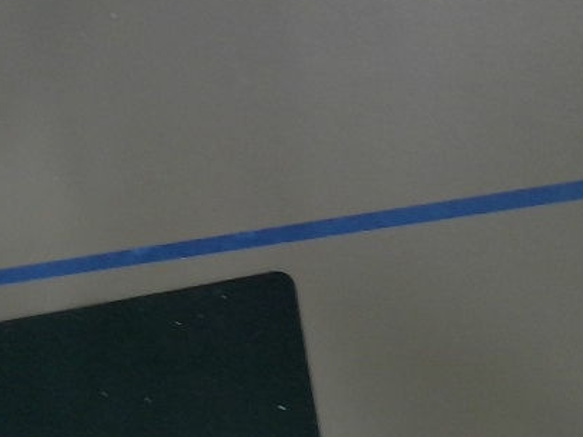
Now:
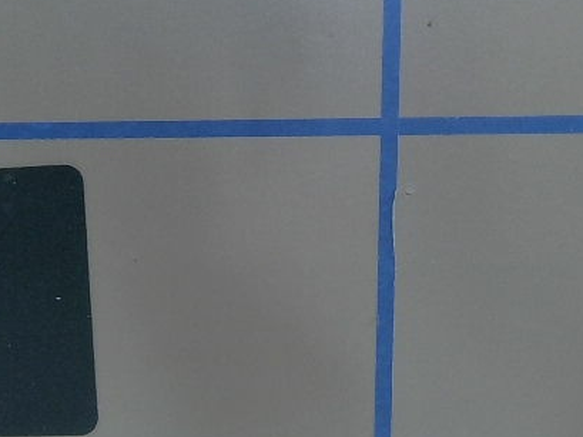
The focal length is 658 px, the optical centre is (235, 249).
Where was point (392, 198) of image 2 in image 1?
out of view
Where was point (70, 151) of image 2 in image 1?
[277, 256]
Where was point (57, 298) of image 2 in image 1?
[280, 407]
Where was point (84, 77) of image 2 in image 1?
[283, 176]
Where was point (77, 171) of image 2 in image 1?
[288, 276]
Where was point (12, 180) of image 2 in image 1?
[219, 292]
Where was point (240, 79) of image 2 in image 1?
[454, 154]
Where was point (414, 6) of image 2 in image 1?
out of view
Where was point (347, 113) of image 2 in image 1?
[582, 175]
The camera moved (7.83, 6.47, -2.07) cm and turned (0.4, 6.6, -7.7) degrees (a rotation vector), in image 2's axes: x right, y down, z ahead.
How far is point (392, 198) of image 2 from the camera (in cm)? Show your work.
In image 1: out of view, so can't triangulate
Estimated depth ≈ 38.2 cm
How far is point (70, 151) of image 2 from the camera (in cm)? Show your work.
In image 1: (277, 256)
Lens distortion: small
With the camera's turn undone = (277, 256) rotated by (-0.4, -6.6, 7.7) degrees = (200, 261)
Disparity in x = 200 - 70 = 130 px
Pixels from centre = 200 - 235 = -35 px
Depth = (focal length × move right - pixels from centre × move ahead) / disparity = (658 × 7.83 - (-35) × (-2.07)) / 130 = (5152.14 - 72.45) / 130 = 5079.69 / 130 = 39.1 cm
